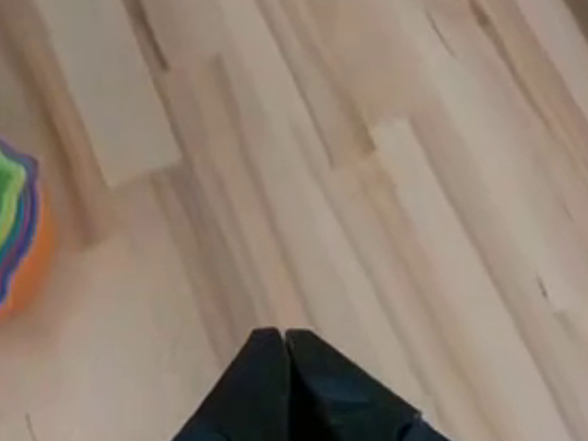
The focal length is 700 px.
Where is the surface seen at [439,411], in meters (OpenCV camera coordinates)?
(0.068, 0.091, 0.342)

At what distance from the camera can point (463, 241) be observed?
369mm

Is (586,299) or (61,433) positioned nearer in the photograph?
(61,433)

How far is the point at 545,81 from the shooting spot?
0.403 meters

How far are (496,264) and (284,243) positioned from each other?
0.108 metres

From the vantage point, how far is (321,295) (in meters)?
0.351

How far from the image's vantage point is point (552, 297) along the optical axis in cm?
36.7

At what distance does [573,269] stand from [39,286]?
0.268 m

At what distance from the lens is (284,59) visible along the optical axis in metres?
0.386

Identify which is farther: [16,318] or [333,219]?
[333,219]

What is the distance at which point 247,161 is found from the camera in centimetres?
36.6

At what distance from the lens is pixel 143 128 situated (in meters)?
0.364

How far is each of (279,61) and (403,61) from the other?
6.8 centimetres

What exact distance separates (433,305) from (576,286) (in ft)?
0.245

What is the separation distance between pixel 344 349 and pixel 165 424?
0.093 meters

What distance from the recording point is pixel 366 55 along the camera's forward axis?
1.289ft

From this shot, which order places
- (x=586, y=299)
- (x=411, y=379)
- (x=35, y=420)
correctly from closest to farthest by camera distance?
(x=35, y=420) < (x=411, y=379) < (x=586, y=299)

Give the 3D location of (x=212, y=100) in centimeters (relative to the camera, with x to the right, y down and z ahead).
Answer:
(-4.4, -6.4, 37.3)

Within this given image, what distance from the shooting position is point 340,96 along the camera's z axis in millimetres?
384

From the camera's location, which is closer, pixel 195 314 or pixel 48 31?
pixel 195 314

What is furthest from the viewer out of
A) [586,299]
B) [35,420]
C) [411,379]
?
[586,299]

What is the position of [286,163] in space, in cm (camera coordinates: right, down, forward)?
(-0.5, -3.0, 36.8)

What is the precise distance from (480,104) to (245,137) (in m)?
0.129
